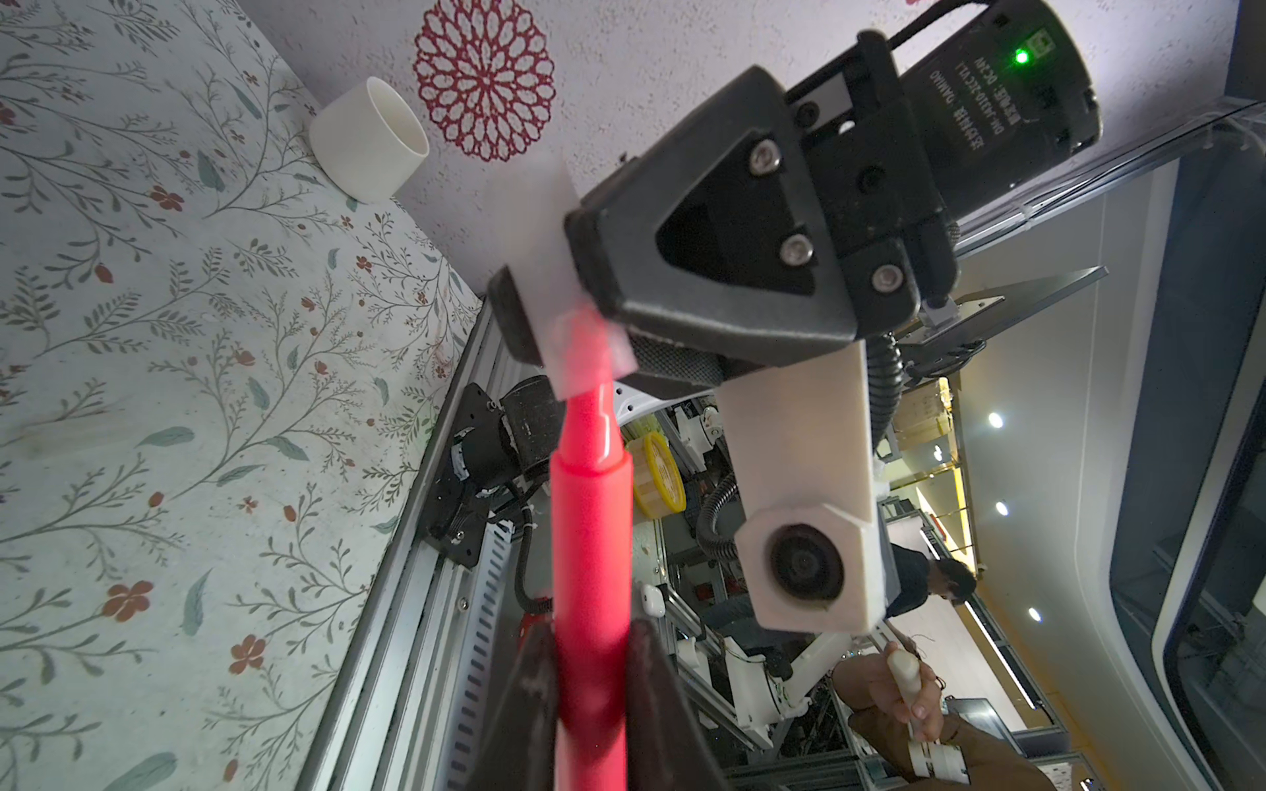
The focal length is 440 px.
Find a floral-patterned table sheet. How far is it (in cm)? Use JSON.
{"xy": [235, 320], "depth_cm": 32.1}
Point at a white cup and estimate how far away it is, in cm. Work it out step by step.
Location: (366, 138)
Edges: (331, 178), (406, 103)
Size in the image = √((406 − 331)² + (178 − 103)²) = 106 px
Actual size ≈ 11.4 cm
Distance from the camera = focal length × actual size / size in the image = 440 × 11.4 / 106 = 47.3 cm
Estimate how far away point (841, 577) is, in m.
0.126
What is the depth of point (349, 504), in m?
0.344
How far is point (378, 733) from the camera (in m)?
0.297
